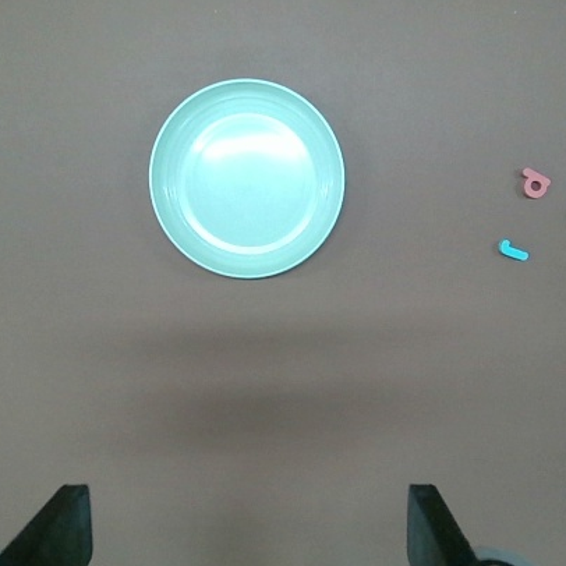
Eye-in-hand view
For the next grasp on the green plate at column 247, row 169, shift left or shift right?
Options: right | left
left

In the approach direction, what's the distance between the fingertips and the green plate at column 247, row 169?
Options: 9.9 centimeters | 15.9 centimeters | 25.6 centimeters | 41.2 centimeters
41.2 centimeters

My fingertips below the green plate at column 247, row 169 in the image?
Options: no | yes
yes

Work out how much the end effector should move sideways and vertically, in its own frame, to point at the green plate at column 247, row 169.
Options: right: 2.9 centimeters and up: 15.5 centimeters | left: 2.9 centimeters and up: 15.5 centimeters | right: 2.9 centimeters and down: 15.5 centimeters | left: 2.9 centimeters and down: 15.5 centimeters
left: 2.9 centimeters and up: 15.5 centimeters

